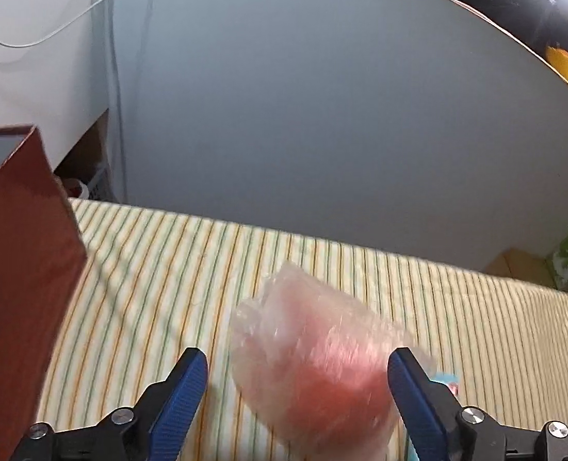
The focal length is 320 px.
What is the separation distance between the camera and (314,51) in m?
0.41

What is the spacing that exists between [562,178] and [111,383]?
2.650 feet

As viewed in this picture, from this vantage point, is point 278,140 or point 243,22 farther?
point 278,140

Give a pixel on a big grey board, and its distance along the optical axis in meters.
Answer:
(330, 122), 0.504 meters

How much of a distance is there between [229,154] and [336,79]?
235mm

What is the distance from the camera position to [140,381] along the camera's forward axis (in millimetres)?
144

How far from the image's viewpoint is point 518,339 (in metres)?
0.21

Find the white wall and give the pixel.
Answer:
(20,80)

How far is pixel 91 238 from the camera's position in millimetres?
193

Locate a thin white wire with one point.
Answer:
(61, 28)

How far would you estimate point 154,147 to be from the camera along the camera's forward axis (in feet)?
1.85

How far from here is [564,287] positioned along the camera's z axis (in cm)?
60.4

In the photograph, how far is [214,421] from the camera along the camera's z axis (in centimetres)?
13.9

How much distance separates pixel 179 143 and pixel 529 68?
627 mm

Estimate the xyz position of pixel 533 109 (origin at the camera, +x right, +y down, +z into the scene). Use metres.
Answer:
(0.430, -0.233, 0.403)

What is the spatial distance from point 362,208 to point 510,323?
1.454 ft

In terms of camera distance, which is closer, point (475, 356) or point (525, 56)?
point (475, 356)

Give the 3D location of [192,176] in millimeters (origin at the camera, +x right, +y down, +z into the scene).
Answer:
(-181, -111, 612)

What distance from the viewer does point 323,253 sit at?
0.22 m

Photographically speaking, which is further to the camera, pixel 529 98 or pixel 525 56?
pixel 529 98
